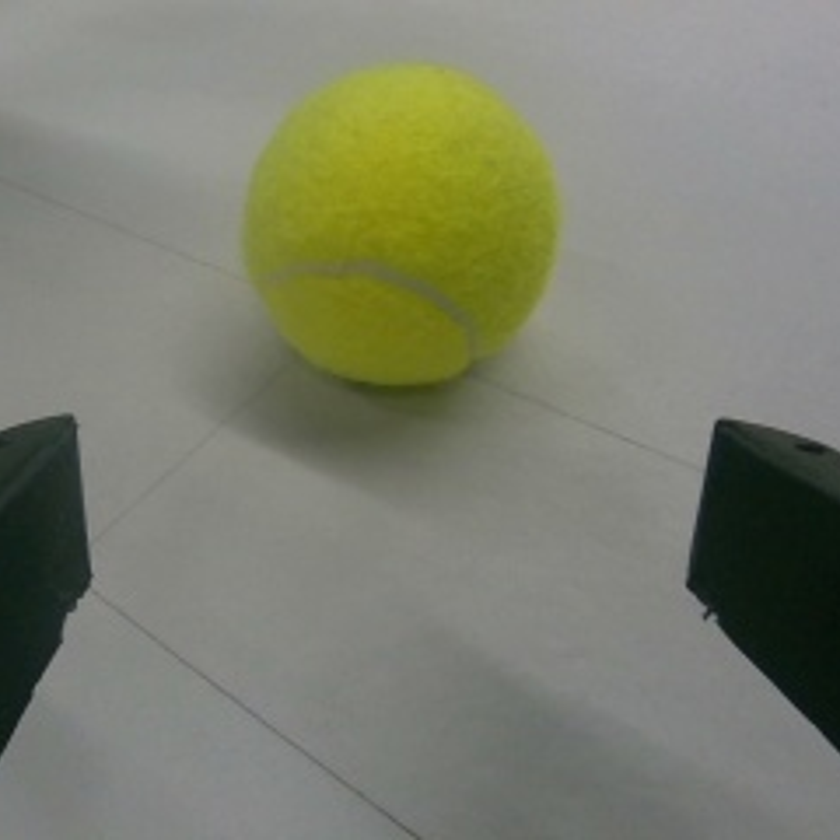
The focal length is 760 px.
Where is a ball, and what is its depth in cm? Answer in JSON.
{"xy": [404, 201], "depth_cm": 13.5}
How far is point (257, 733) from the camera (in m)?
0.125
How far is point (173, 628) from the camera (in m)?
0.140
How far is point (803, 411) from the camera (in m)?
0.167
